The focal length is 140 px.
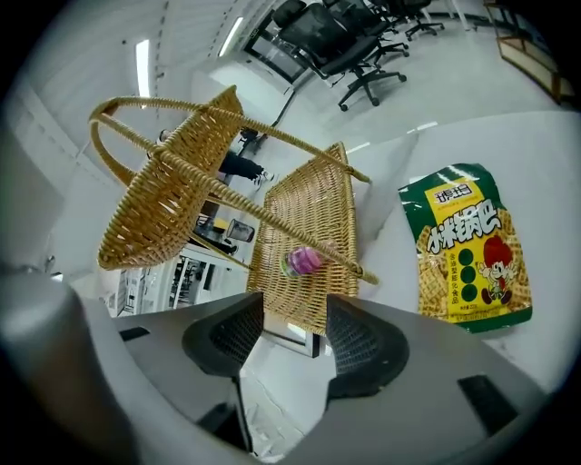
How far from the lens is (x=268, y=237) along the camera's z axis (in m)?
0.296

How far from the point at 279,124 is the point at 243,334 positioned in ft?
13.050

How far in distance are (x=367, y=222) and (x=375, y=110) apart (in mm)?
1207

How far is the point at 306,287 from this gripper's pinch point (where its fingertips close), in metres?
0.091

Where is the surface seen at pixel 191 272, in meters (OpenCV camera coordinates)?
(-2.563, 1.135, 2.897)

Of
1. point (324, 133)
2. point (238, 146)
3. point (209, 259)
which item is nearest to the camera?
point (209, 259)

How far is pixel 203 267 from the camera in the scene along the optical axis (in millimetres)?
2590

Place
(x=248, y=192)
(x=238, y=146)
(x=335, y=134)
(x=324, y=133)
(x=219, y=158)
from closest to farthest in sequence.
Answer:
(x=219, y=158)
(x=335, y=134)
(x=324, y=133)
(x=248, y=192)
(x=238, y=146)

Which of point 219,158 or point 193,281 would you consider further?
point 193,281

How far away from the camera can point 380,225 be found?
16.1 cm

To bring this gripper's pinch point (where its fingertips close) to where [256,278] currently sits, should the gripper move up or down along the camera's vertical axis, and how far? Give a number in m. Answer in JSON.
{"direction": "down", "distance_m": 0.050}

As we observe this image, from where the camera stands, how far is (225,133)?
0.100 metres

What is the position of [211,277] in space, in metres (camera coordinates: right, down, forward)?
(-1.745, 1.077, 2.573)

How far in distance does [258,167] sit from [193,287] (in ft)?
10.196

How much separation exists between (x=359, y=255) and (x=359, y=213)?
0.062 m

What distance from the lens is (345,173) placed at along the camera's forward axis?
160mm

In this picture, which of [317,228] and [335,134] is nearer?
[317,228]

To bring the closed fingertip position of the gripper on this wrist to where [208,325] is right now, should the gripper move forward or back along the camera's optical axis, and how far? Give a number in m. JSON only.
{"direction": "back", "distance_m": 0.060}

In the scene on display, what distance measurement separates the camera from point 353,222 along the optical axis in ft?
0.442

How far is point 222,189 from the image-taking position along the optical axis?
0.071 m

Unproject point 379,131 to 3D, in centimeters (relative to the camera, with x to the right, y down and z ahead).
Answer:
(57.1, -63.7, 71.6)

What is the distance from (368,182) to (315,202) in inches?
3.62

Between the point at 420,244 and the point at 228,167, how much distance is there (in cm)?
204.1

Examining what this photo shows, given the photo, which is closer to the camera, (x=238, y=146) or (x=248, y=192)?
(x=248, y=192)

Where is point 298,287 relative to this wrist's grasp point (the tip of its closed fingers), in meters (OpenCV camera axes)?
(0.015, 0.038, 0.090)

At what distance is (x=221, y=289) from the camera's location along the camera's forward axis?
189.3 centimetres

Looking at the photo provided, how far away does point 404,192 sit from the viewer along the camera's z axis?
14.4 centimetres
